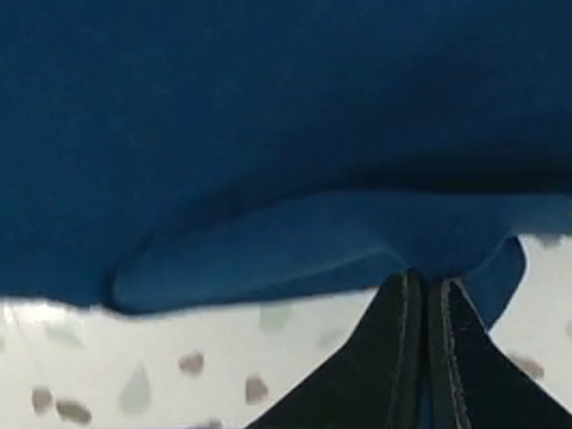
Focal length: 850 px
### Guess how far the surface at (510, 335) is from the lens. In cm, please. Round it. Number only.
29

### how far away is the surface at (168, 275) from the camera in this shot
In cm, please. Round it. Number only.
30

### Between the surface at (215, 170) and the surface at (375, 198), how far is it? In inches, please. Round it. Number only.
2

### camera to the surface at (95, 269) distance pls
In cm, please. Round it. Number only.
31

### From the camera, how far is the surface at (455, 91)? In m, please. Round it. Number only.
0.27

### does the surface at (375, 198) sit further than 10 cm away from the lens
yes

